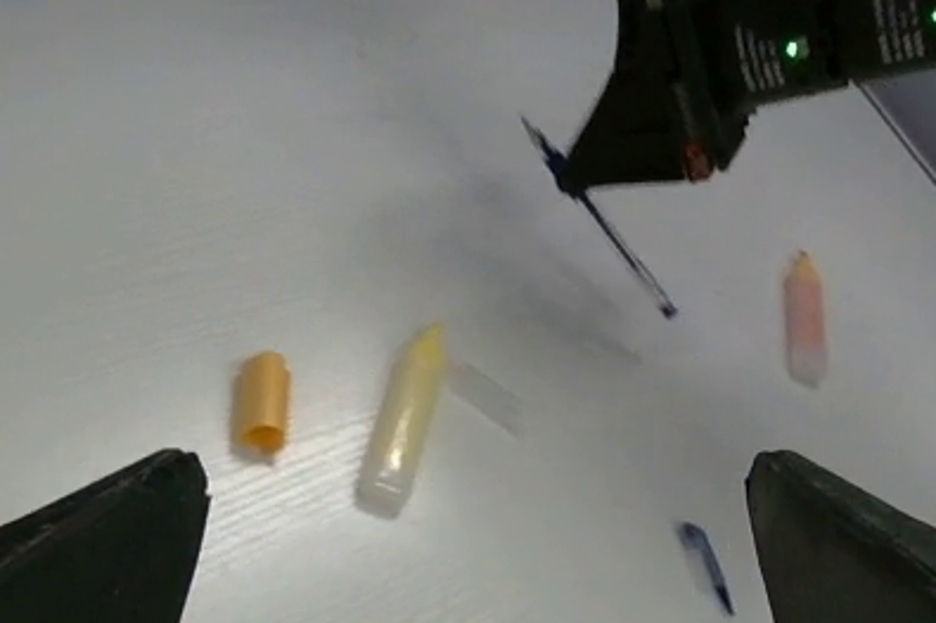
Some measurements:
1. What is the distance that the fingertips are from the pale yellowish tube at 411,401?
Looks like 29.9 centimeters.
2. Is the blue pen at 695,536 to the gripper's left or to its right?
Right, I think.
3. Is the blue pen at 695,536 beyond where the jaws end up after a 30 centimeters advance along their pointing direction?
no
